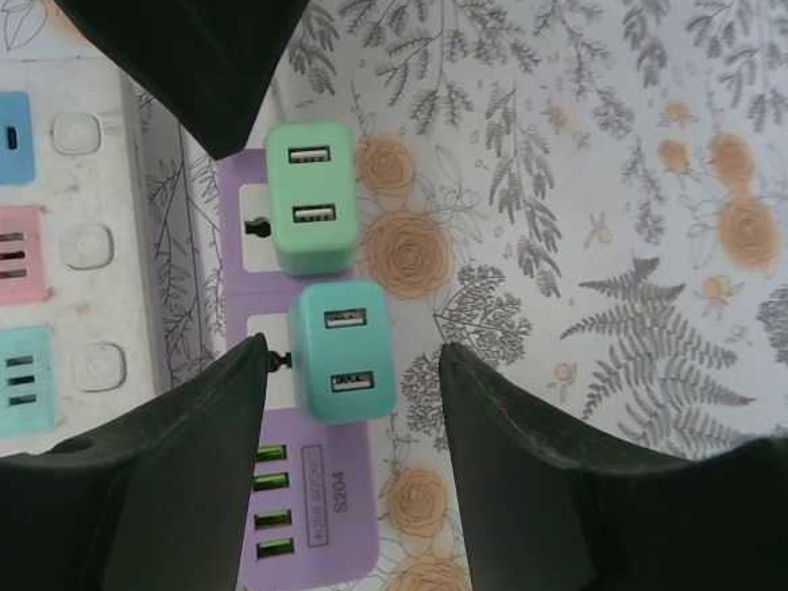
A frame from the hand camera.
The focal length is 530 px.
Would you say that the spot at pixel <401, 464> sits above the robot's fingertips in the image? No
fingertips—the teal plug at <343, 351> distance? About 0.3 cm
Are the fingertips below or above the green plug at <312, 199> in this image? Below
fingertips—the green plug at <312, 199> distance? About 4.6 cm
